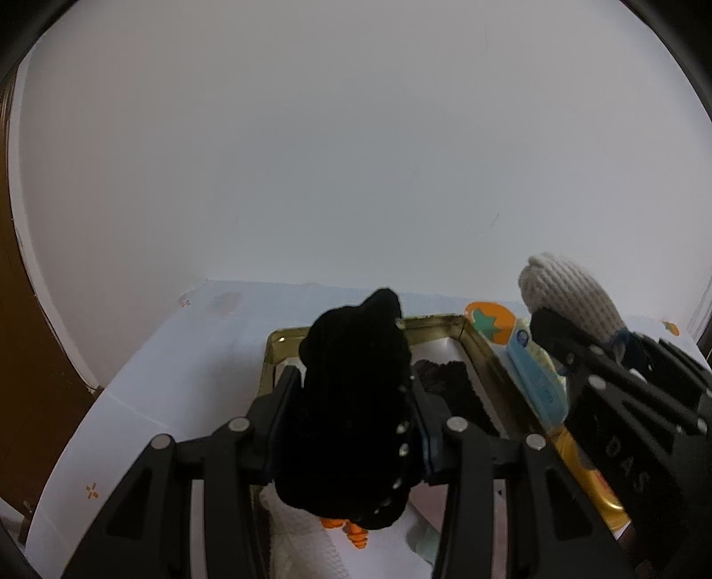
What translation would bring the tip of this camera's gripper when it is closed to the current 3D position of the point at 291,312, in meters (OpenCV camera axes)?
(-0.077, -0.021, 0.223)

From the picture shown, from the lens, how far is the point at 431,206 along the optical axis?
0.305 m

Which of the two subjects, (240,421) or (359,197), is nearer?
(240,421)

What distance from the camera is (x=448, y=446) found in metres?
0.071

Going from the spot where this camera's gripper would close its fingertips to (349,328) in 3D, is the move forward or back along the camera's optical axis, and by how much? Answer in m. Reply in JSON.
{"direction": "back", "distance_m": 0.038}

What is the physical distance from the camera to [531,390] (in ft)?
0.667

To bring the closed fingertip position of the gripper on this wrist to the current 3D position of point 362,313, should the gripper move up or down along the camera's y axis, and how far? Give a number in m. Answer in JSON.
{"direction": "up", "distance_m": 0.031}

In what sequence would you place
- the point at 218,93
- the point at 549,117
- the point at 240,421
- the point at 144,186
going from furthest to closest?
the point at 144,186 > the point at 218,93 > the point at 549,117 > the point at 240,421

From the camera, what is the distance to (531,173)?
24.9 cm

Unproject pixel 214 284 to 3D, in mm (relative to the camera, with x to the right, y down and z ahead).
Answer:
(-229, -29, 418)

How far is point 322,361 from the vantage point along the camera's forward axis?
95 millimetres

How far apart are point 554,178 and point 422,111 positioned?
0.607ft

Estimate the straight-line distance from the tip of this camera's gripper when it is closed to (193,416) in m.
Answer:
0.187

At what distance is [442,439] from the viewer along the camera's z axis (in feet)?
0.239

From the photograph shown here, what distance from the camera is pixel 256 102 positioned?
0.830ft

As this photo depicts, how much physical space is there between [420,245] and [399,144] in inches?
5.15

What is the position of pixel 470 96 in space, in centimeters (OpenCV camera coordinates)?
(13.3, -22.7, 21.6)

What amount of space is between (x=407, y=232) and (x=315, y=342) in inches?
10.41

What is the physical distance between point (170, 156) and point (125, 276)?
0.327m

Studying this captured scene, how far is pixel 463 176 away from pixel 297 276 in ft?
0.879

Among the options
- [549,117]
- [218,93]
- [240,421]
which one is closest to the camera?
[240,421]

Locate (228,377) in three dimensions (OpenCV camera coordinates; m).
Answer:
(-0.128, 0.079, 0.257)

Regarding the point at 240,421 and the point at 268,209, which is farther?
the point at 268,209

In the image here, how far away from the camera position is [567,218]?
10.43 inches

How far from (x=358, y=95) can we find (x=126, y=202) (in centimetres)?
44.1

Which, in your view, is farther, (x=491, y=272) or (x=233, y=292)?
(x=233, y=292)

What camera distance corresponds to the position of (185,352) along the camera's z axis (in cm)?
28.2
